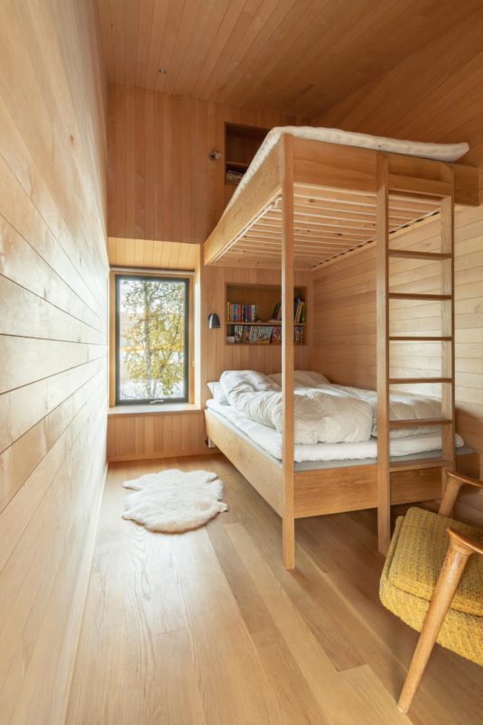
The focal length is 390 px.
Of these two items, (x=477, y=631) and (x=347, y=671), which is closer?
(x=477, y=631)

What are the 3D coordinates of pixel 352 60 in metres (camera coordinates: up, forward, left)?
(2.46, 3.13, -0.90)

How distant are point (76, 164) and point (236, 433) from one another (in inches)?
77.0

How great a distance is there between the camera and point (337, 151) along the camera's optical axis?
193 centimetres

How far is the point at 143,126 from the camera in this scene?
369cm

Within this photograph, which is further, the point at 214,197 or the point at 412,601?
the point at 214,197

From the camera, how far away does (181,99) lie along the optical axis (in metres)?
3.80

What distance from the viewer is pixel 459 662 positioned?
1.41 metres

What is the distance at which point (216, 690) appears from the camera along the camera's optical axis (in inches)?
49.6

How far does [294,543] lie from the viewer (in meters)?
2.14

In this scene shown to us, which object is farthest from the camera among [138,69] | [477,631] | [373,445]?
[138,69]

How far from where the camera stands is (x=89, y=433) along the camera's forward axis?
198cm

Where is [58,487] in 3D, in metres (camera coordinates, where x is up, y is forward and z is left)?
(-0.35, 1.09, 0.52)

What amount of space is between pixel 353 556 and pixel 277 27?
3617 mm

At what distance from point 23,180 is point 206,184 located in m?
3.57

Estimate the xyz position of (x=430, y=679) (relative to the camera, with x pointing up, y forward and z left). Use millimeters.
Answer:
(-1086, 1321, -646)

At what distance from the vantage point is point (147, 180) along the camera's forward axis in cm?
373

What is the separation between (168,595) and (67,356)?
3.97 ft

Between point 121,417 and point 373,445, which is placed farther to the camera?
point 121,417

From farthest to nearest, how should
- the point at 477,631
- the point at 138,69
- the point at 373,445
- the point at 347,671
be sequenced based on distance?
the point at 138,69 > the point at 373,445 > the point at 347,671 > the point at 477,631

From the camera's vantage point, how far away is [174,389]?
14.5 ft

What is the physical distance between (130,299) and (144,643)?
3432mm

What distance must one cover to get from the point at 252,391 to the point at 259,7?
2762mm
